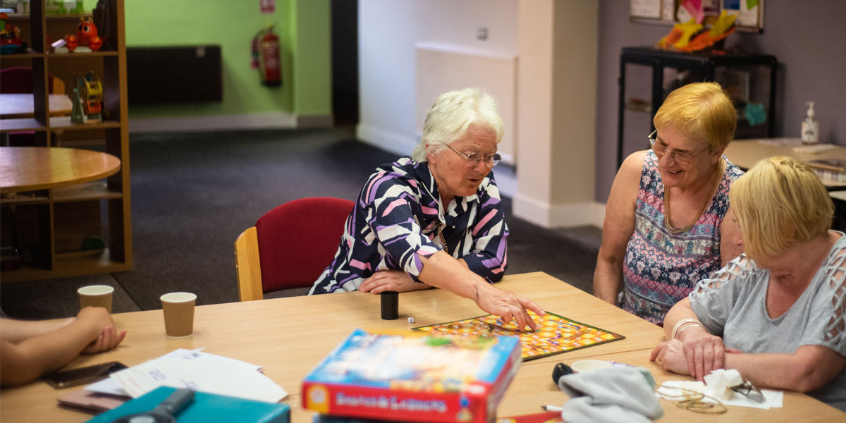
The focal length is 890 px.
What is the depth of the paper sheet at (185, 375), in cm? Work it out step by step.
Edges: (83, 389), (287, 395)
Real size ≈ 39.7 cm
Size in the image = √((287 - 83)² + (395 - 389)²) = 204 px
Distance = focal length × real size / size in the image = 890 × 39.7 / 204 = 173.2 cm
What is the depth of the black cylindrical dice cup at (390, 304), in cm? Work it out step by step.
Edges: (389, 291), (389, 320)
Real size ≈ 7.2 cm
Size in the image = 320 - 291 = 29 px
Distance = focal length × real size / size in the image = 890 × 7.2 / 29 = 221.0 cm
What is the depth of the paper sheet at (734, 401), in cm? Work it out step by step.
Edges: (657, 388), (782, 399)
Real size ≈ 24.6 cm
Size in the image = √((782 - 657)² + (399 - 388)²) = 125 px
Distance = focal length × real size / size in the image = 890 × 24.6 / 125 = 175.2 cm
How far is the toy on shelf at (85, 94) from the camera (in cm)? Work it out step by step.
Edges: (88, 72), (86, 123)
Real size ≈ 28.5 cm
Size in the image = √((88 - 86)² + (123 - 72)²) = 51 px
Distance = focal length × real size / size in the image = 890 × 28.5 / 51 = 497.4 cm
